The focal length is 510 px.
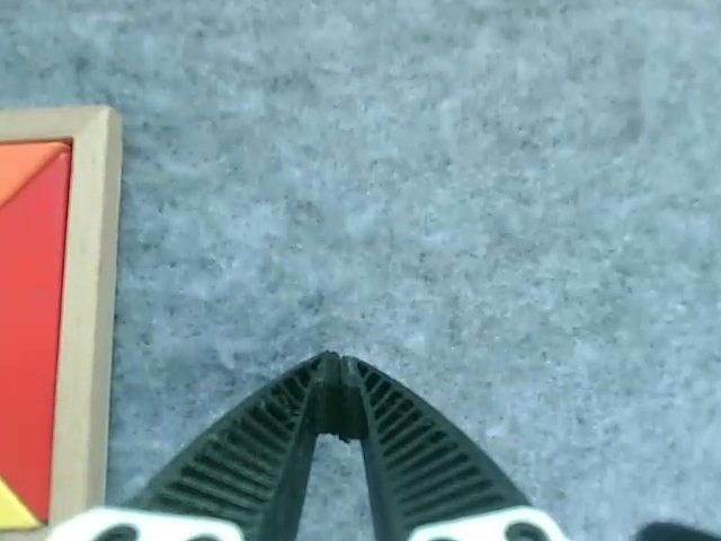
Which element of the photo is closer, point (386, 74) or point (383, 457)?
point (383, 457)

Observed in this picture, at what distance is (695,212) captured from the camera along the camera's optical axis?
5.59 inches

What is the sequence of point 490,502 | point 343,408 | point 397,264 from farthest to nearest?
1. point 397,264
2. point 343,408
3. point 490,502

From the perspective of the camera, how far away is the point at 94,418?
0.419 feet

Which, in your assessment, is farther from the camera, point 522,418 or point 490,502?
point 522,418

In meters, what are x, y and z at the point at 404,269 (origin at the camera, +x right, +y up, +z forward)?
(0.009, 0.000, 0.141)

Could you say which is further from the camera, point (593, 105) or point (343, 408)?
point (593, 105)

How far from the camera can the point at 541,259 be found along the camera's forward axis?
0.14 meters

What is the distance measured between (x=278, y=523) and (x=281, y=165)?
97mm

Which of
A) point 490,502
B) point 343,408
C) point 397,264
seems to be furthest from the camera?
point 397,264

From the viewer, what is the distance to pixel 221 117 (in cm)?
15.0

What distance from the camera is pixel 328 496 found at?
0.432 feet

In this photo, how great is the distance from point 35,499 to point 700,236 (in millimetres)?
187

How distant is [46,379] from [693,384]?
0.17 metres

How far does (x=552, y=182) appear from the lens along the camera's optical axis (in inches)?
5.69

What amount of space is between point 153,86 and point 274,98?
3.7 centimetres

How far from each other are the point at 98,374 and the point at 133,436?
19 mm

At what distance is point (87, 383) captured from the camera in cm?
12.8

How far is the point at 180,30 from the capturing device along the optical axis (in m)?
0.16

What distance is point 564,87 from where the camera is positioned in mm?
149

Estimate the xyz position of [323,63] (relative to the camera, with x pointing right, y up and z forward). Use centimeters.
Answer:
(-1.5, 6.2, 15.3)

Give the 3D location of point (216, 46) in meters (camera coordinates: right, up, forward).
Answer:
(-0.047, 0.068, 0.154)

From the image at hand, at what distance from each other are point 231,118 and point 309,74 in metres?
0.03
